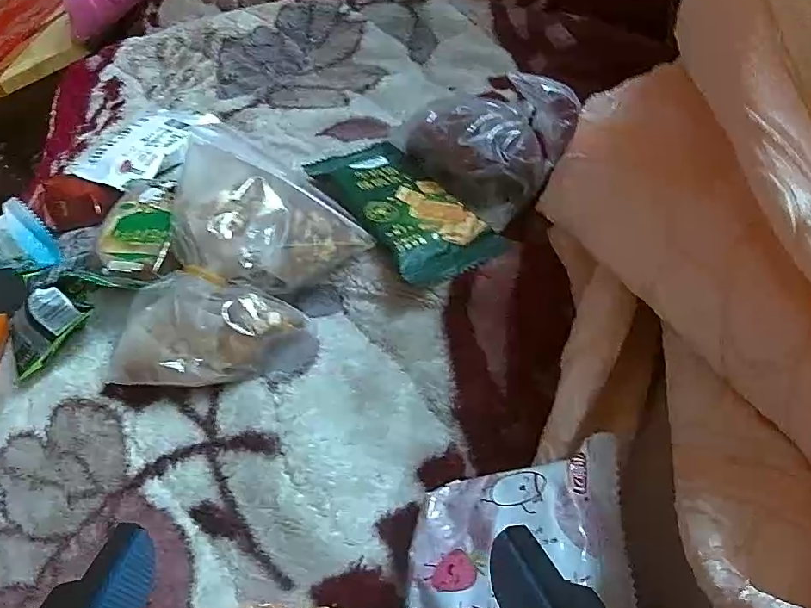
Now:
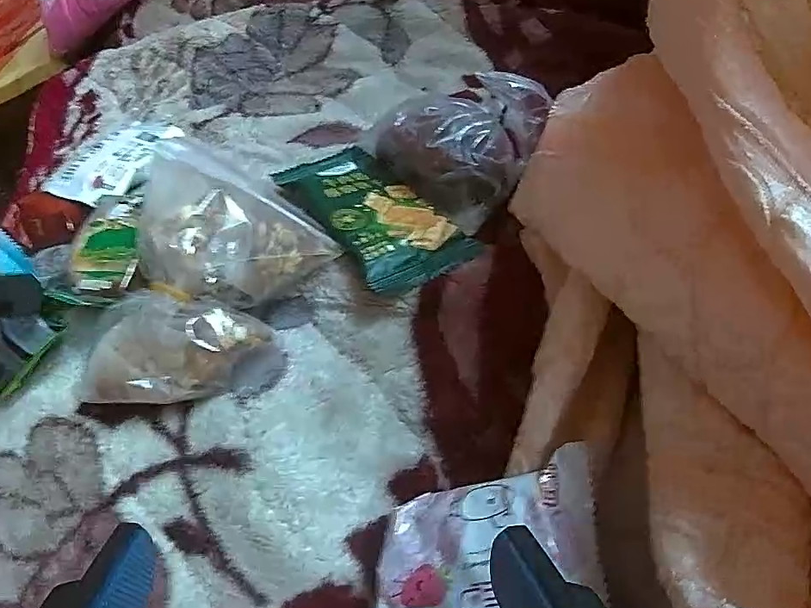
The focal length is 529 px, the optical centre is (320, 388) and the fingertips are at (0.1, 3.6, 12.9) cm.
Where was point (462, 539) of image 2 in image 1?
[493, 524]
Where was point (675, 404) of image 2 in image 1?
[700, 398]
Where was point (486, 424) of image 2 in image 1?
[514, 419]
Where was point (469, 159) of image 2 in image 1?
[500, 158]
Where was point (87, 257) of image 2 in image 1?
[117, 239]
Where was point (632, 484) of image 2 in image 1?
[657, 473]
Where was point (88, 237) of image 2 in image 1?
[117, 219]
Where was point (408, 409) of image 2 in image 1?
[437, 399]
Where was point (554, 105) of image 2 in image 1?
[582, 109]
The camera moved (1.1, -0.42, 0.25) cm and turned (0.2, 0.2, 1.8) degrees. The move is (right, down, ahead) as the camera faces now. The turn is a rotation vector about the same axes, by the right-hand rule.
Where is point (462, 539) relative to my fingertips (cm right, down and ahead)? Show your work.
Match in image 1: (493, 524)
Lens distortion: too large to triangulate
Depth by eye ≈ 14.2 cm
Right of the camera ≈ 4.0 cm
Down from the camera ≈ 4.3 cm
From the fingertips = (right, down, depth) - fingertips = (4.0, 4.3, 14.2) - (0.1, 3.6, 12.9) = (3.9, 0.7, 1.3) cm
Between the fingers? maybe
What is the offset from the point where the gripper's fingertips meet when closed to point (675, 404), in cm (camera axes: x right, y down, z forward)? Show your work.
Match in image 1: (700, 398)
Lens distortion: too large to triangulate
Depth by eye ≈ 11.3 cm
Right of the camera ≈ 9.1 cm
Down from the camera ≈ 0.4 cm
From the fingertips = (right, down, depth) - fingertips = (9.1, 0.4, 11.3) - (0.1, 3.6, 12.9) = (9.0, -3.2, -1.6) cm
Between the fingers? no
